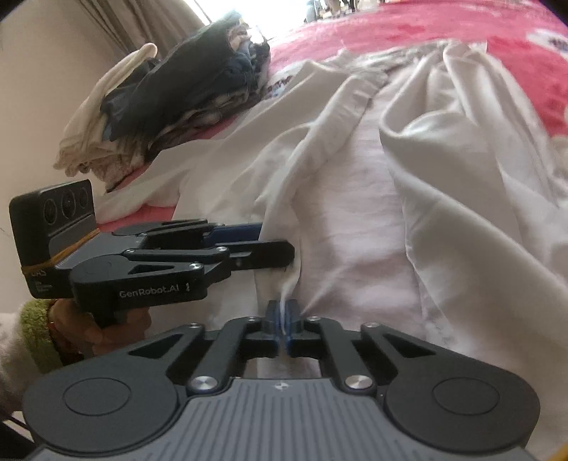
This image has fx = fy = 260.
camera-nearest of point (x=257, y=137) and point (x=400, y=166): point (x=400, y=166)
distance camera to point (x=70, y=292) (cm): 12
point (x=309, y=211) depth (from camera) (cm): 18
